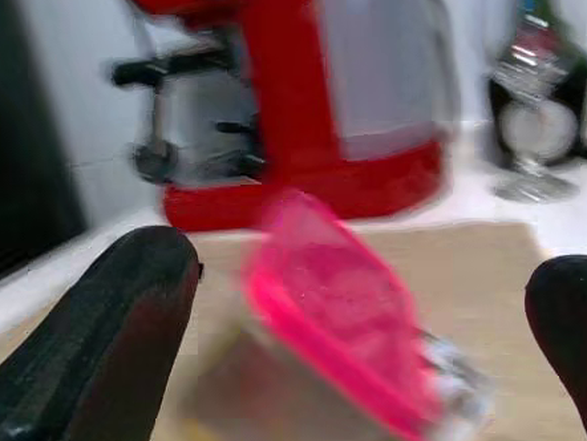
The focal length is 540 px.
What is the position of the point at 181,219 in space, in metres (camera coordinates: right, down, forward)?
(-0.099, -0.001, 0.481)

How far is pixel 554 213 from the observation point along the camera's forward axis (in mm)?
375

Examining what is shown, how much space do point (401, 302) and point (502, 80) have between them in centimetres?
32.2

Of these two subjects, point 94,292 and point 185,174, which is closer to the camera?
point 94,292

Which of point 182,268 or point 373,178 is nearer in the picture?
point 182,268

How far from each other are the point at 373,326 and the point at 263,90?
1.045ft

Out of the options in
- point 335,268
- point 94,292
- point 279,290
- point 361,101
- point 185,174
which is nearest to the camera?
point 94,292

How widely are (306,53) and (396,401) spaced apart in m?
0.330

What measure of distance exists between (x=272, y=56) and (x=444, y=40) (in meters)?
0.232

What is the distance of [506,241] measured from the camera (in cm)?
33.5

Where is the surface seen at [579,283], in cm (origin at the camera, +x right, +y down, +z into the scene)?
(4.6, 1.0, 8.3)

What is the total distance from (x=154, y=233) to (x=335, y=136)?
33.8 cm

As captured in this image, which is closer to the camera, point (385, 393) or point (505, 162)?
point (385, 393)

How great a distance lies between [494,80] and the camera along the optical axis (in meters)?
0.431

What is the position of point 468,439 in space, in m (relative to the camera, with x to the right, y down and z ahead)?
(0.056, 0.070, 0.169)

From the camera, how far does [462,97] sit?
1.882ft

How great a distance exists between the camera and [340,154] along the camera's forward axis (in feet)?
1.392

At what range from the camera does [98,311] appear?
0.070 m

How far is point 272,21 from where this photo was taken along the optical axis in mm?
407

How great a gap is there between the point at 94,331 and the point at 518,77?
0.428m

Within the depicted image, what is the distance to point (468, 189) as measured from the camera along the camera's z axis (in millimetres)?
472

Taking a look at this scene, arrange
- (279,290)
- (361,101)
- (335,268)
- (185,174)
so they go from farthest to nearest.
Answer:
(185,174) > (361,101) > (335,268) > (279,290)

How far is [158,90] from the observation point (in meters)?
0.476
